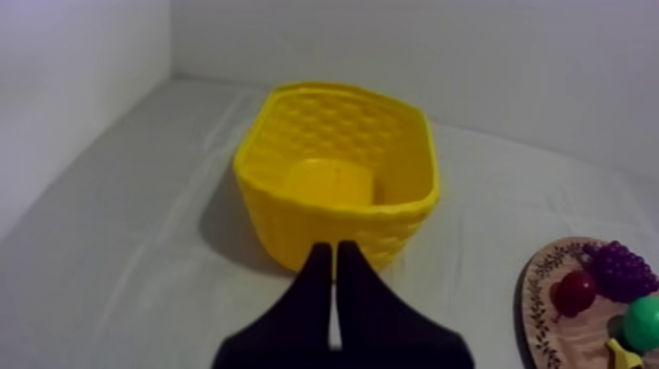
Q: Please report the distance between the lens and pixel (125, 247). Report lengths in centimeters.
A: approximately 38.5 cm
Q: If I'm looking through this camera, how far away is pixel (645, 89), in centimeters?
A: approximately 57.7 cm
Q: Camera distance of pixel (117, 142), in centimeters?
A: approximately 53.9 cm
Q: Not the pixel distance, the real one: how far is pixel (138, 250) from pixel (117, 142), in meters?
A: approximately 0.246 m
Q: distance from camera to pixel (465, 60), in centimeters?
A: approximately 63.5 cm
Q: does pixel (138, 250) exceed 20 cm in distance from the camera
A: yes
